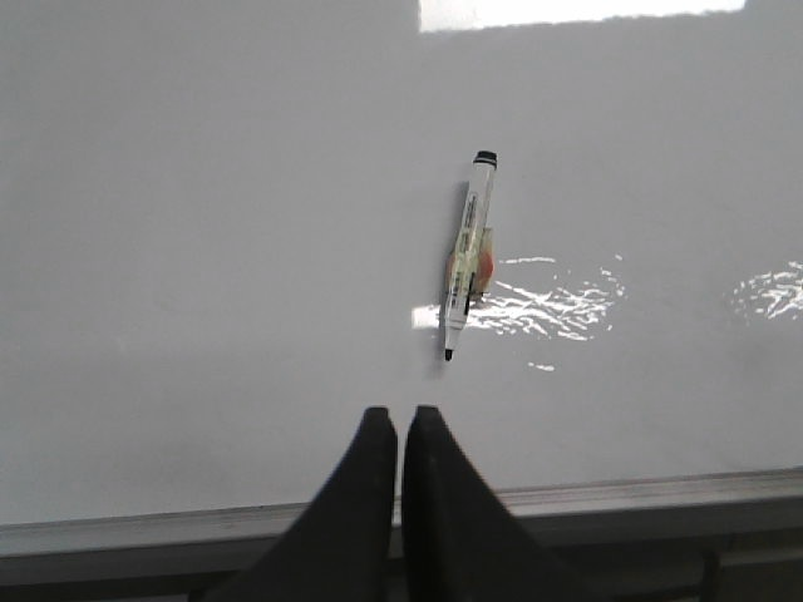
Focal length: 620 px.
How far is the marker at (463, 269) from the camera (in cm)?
39.2
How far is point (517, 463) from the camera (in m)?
0.399
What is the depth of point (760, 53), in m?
0.436
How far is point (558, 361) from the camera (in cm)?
40.6
